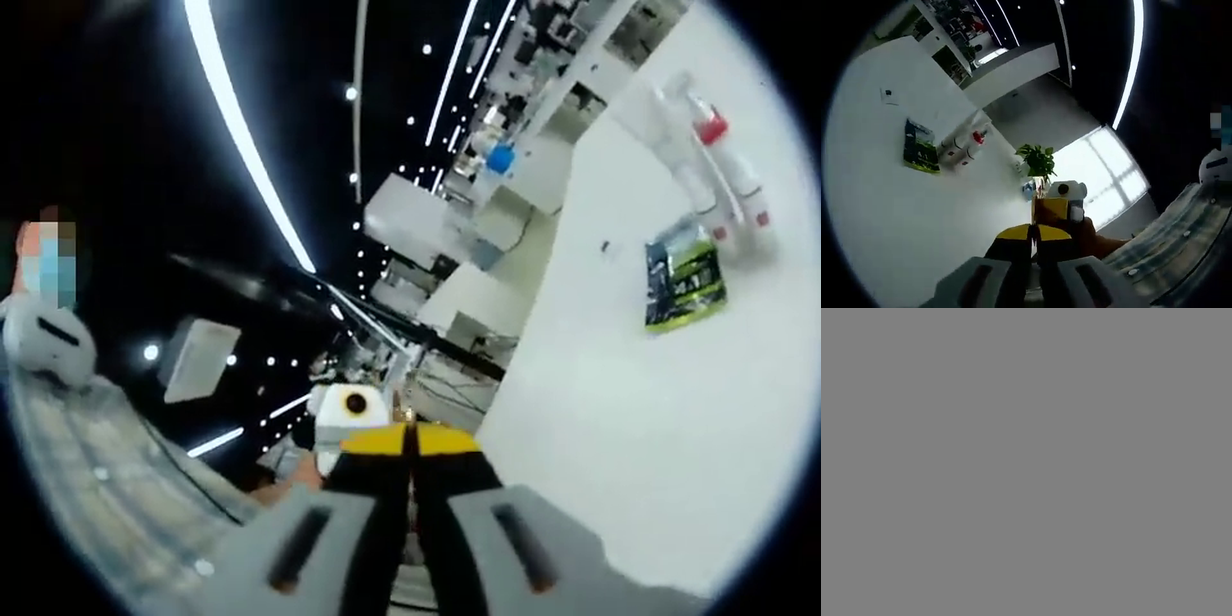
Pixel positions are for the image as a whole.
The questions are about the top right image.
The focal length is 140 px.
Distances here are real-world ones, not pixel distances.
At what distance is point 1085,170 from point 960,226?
2468mm

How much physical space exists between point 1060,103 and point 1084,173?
1.720 m

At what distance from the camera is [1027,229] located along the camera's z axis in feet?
0.318

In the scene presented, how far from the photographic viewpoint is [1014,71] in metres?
2.227

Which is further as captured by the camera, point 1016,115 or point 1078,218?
point 1016,115

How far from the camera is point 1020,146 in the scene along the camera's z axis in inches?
112.62

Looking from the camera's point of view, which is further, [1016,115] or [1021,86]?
[1021,86]

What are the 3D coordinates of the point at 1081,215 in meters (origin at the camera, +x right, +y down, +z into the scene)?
(0.074, 0.080, 0.182)

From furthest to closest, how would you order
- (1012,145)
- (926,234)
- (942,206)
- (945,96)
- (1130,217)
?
(1012,145), (1130,217), (945,96), (942,206), (926,234)

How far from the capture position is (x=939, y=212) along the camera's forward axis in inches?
8.98

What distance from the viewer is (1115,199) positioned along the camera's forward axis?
213.6 centimetres

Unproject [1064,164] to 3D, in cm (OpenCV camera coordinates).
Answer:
(61.9, 4.1, 257.3)

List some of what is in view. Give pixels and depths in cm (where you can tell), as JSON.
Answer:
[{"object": "white table", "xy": [898, 211]}, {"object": "potted green plant", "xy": [1038, 159], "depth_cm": 112.9}]

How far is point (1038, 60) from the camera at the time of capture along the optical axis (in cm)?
218.5

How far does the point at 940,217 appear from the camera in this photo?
22.7 centimetres

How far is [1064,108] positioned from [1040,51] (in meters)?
1.423

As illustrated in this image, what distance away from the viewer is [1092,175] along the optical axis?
7.790 feet

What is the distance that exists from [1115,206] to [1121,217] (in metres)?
0.261
